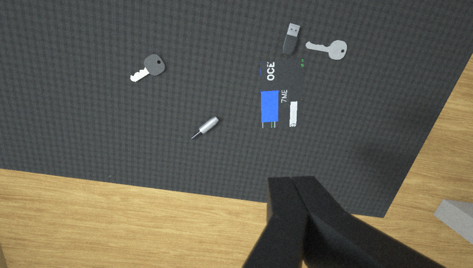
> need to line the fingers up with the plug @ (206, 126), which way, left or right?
left
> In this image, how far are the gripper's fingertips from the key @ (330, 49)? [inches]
8.5 inches
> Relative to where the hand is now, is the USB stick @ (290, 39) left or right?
right
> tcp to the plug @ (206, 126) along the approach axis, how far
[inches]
6.8 inches
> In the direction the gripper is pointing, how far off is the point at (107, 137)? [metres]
0.182 metres
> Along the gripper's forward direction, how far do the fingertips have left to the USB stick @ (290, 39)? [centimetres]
17.5 centimetres
